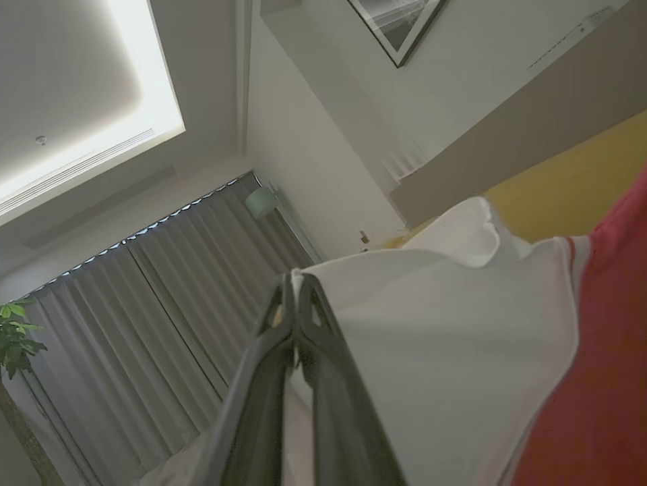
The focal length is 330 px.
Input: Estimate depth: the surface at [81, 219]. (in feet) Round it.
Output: 9 feet.
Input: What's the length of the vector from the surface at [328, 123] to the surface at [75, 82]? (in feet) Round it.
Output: 5 feet.
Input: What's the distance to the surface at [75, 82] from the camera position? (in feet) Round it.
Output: 6 feet.
